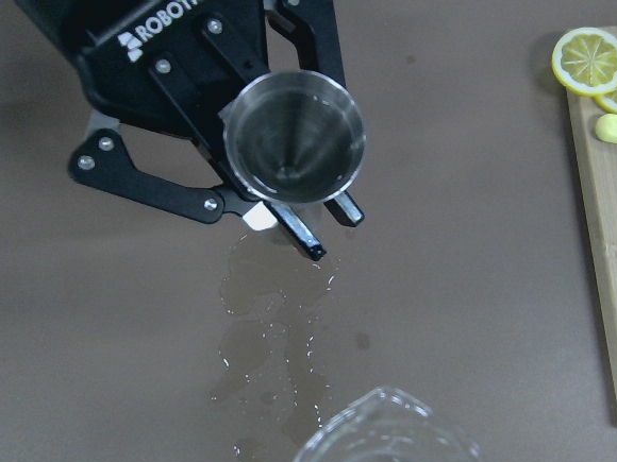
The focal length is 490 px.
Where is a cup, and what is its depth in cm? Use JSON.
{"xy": [294, 126], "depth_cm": 18.1}
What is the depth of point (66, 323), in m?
0.372
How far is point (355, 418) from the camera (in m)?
0.379
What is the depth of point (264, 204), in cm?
19.8
